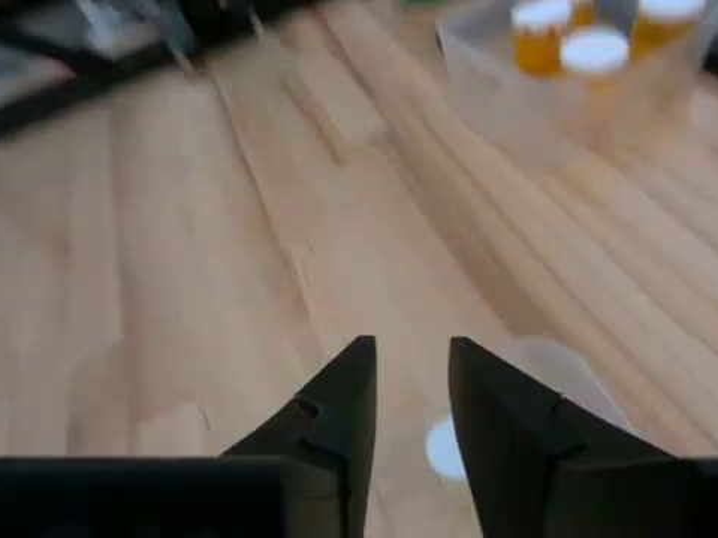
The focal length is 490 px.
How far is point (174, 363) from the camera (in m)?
0.344
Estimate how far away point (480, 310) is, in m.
0.318
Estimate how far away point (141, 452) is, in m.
0.307
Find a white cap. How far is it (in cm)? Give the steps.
Pixel: (596, 45)
Endpoints: (561, 51), (628, 51)
Apparent span = 628 - 561 = 67 px
Real span ~ 4.5 cm
Distance from the camera = focal length * real span / apparent span = 490 * 4.5 / 67 = 32.9 cm
